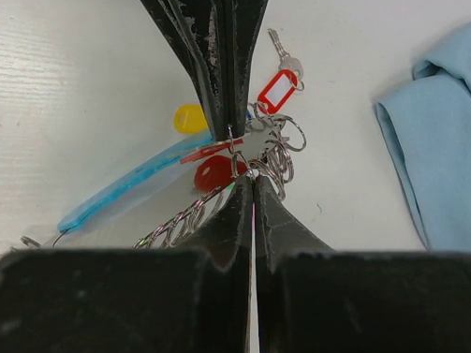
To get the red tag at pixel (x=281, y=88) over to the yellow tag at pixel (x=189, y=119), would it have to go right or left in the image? left
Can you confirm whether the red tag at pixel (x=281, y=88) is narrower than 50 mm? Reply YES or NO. YES
